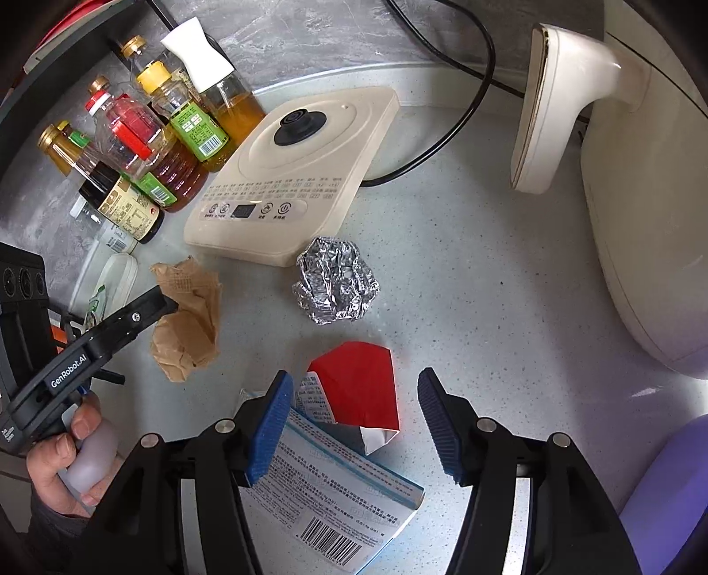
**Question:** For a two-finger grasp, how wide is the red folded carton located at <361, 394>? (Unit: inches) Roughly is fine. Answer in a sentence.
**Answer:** A gripper closing on the red folded carton located at <361, 394> needs an opening of about 2 in.

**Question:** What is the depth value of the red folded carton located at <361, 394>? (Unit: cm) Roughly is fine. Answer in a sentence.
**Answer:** In this image, the depth of the red folded carton located at <361, 394> is roughly 12 cm.

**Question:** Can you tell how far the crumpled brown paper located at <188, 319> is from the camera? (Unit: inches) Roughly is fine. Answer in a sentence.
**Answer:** The estimated depth of the crumpled brown paper located at <188, 319> from the camera is 5 in.

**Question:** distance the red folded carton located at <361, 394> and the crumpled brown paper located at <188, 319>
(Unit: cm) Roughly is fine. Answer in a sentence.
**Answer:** Between the red folded carton located at <361, 394> and the crumpled brown paper located at <188, 319>, the distance is 10 cm.

